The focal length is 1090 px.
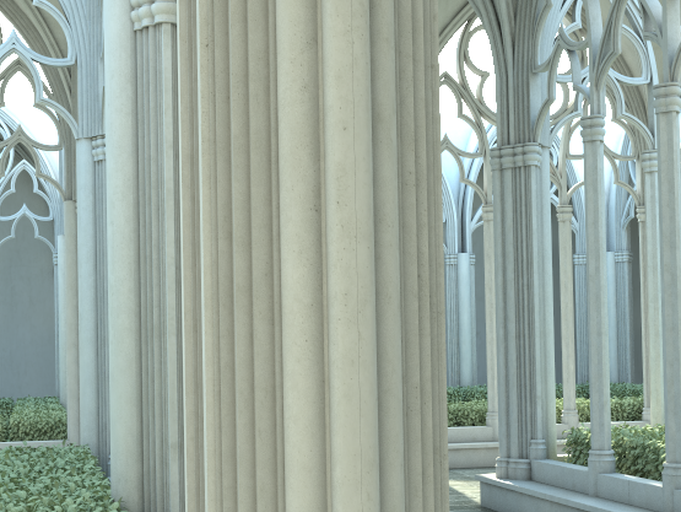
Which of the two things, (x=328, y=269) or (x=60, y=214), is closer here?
(x=328, y=269)

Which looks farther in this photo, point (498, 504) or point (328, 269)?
point (498, 504)

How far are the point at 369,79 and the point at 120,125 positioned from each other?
4.10m

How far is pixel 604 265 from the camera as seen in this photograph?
10.9 m

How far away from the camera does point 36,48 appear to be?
15.8 metres

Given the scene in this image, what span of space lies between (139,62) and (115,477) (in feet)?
8.42

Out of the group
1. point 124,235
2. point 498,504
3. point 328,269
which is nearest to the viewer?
point 328,269

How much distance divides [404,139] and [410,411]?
2.48 ft

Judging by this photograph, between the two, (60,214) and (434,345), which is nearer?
(434,345)

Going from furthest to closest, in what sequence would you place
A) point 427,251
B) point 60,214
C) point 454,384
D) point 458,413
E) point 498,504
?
point 454,384 > point 60,214 > point 458,413 > point 498,504 > point 427,251

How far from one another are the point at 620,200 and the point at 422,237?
24633mm

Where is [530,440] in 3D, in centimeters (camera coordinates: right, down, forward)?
(209, 203, 1209)

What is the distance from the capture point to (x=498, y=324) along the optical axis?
12.4 meters

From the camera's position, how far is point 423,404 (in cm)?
306

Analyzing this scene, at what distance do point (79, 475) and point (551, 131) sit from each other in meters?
7.11

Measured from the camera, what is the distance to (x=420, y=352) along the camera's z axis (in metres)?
3.07

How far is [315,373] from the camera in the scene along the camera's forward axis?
2.84 m

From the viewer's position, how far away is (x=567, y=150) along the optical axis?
18001 mm

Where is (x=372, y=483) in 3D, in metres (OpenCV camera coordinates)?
(0.08, 0.58, 2.77)

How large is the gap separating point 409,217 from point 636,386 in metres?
22.5

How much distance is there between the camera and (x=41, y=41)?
51.5 feet

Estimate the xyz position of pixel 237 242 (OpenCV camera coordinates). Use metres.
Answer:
(-0.28, -0.04, 2.95)

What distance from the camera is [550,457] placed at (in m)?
12.3
